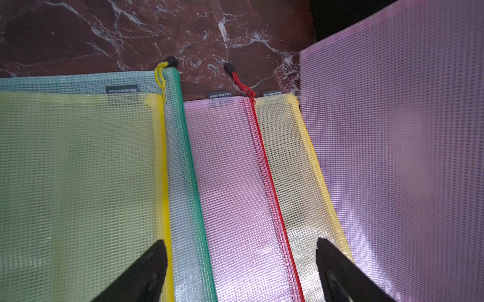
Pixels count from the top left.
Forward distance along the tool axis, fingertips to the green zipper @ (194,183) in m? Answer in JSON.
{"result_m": 0.104}
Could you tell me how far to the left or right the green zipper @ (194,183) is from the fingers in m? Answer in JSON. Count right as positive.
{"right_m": -0.056}
